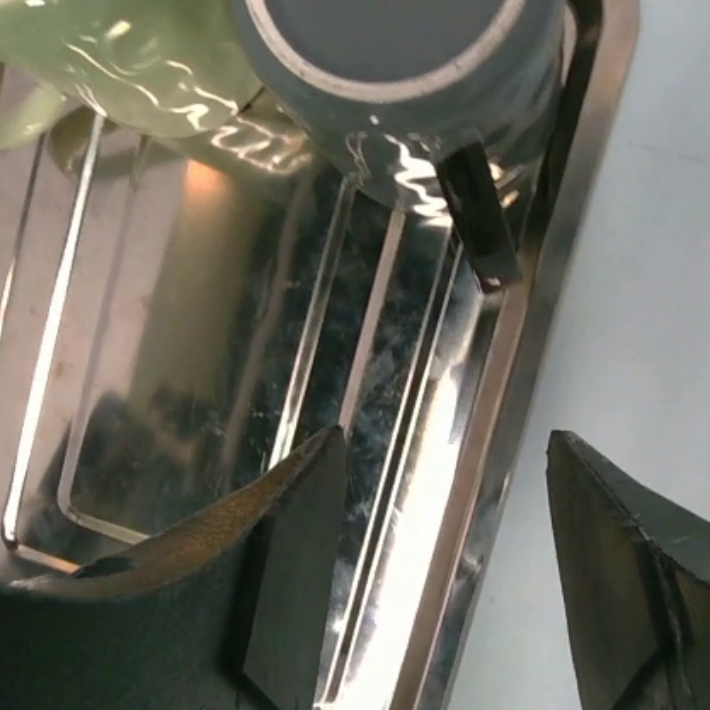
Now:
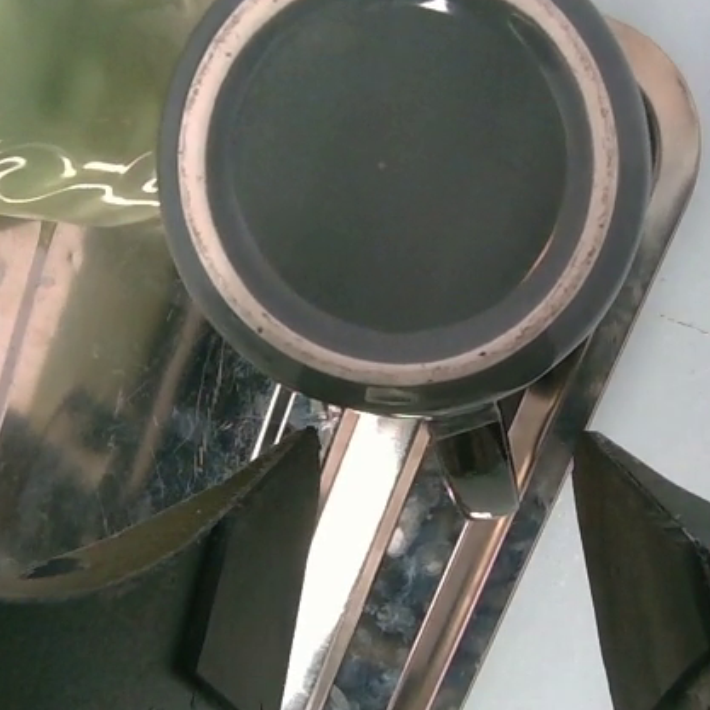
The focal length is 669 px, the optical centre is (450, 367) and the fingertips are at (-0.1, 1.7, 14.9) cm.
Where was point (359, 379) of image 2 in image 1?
[371, 99]
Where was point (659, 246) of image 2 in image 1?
[614, 98]
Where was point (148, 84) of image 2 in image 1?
out of view
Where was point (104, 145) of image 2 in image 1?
[187, 23]
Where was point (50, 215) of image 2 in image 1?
[147, 108]
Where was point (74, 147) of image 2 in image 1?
[165, 24]
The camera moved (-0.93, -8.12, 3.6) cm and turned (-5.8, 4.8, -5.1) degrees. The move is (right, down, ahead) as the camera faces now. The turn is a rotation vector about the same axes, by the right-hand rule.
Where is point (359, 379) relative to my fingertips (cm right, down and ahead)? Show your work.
In image 1: (371, 99)
Lens distortion: small
Without the rotation = (371, 99) rotated by (5.8, -4.8, 5.1) degrees = (337, 4)
Disparity in y = 4 - 379 = -375 px
Pixels from centre = 4 - 367 = -363 px
Depth = (focal length * move down - pixels from centre * move ahead) / disparity = (669 * (-8.12) - (-363) * 3.6) / (-375) = (-5432.28 - (-1306.8)) / (-375) = -4125.48 / (-375) = 11.0 cm
Right of the camera = (x - centre x) * depth / focal length = (359 - 450) * 11.0 / 669 = -1.5 cm
Down from the camera = (y - centre y) * depth / focal length = (379 - 367) * 11.0 / 669 = 0.2 cm
Offset = (right, down, depth) - fingertips = (-1.5, 0.2, 11.0) - (-0.1, 1.7, 14.9) = (-1.4, -1.5, -3.9) cm
Is that point where the fingertips would close? no
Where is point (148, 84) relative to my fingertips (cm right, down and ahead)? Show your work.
In image 1: out of view, so can't triangulate
Estimated depth ≈ 14.5 cm
Right of the camera = (x - centre x) * depth / focal length = (148 - 450) * 14.5 / 669 = -6.5 cm
Down from the camera = (y - centre y) * depth / focal length = (84 - 367) * 14.5 / 669 = -6.1 cm
Offset = (right, down, depth) - fingertips = (-6.5, -6.1, 14.5) - (-0.1, 1.7, 14.9) = (-6.4, -7.8, -0.4) cm
Is that point where the fingertips would close? no
